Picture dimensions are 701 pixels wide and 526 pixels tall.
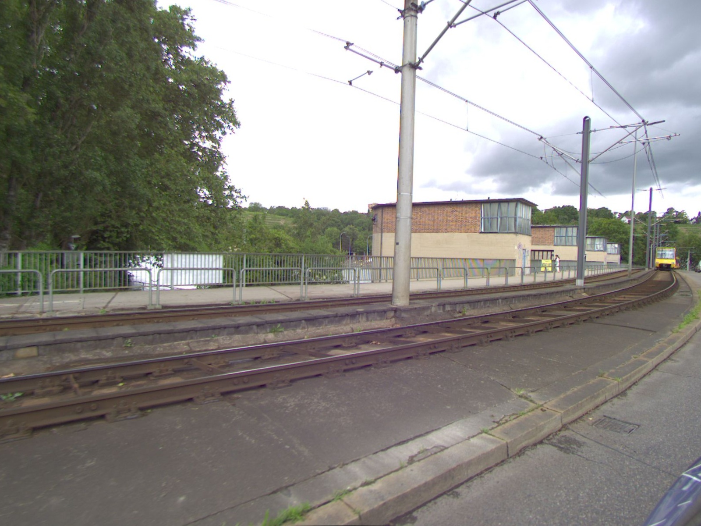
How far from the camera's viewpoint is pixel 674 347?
732 centimetres

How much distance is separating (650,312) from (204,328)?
34.9 feet

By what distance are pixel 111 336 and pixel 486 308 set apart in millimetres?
8983

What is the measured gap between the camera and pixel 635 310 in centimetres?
1134

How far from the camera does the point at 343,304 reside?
10.4 m

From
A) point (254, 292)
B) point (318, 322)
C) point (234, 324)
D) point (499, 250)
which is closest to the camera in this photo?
point (234, 324)

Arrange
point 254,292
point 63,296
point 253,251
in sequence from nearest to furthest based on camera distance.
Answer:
point 63,296 → point 254,292 → point 253,251

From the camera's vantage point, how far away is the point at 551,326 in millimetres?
8013

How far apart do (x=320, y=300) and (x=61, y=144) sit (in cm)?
1310

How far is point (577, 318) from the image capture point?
29.8ft

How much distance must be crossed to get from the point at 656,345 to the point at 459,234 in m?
27.7

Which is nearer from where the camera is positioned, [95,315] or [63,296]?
[95,315]

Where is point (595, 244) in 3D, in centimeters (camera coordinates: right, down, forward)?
(4315, -311, 7704)

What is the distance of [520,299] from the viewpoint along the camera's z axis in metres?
13.2

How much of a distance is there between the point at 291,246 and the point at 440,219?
2023 centimetres

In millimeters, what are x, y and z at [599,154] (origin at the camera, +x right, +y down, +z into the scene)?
(10289, -4330, 18047)

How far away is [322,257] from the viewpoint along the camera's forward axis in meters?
18.7

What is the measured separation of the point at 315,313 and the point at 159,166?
749 inches

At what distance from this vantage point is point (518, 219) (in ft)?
105

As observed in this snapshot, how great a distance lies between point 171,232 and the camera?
23.4 metres

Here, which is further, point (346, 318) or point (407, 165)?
point (407, 165)

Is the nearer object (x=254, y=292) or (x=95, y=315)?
(x=95, y=315)

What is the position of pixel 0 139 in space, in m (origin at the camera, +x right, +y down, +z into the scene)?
(-11.31, -3.83, 13.92)
